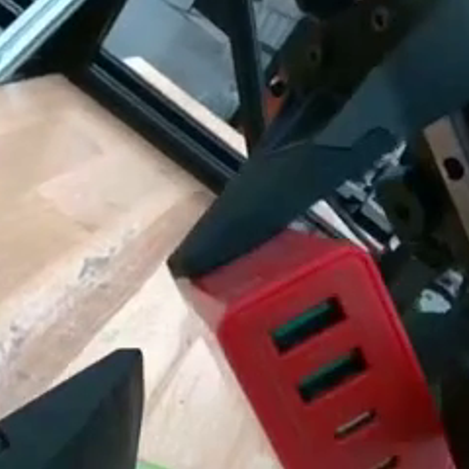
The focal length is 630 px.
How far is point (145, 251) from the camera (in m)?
0.426
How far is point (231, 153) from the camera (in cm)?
59.0
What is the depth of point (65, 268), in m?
0.362
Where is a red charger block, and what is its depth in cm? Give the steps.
Pixel: (296, 307)
Edges: (258, 415), (405, 334)
Apparent size = sqrt((405 - 258)**2 + (415 - 334)**2) = 168 px
Real size ~ 2.7 cm
Depth = focal length * real size / apparent size = 630 * 2.7 / 168 = 10.1 cm
